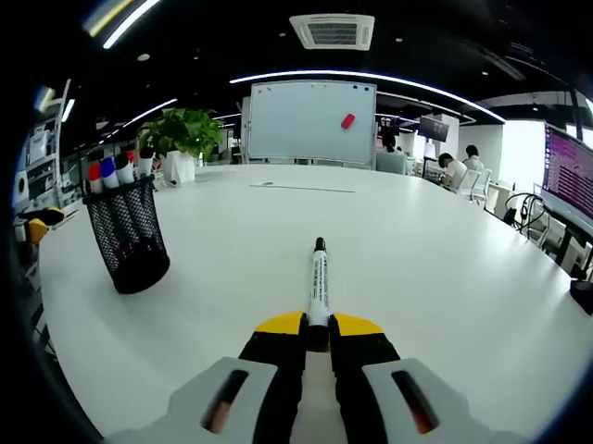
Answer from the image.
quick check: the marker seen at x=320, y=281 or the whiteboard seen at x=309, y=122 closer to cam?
The marker.
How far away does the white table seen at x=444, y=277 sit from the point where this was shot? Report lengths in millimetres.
170 mm.
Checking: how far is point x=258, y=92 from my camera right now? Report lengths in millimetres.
1158 mm.
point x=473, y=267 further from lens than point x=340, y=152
No.
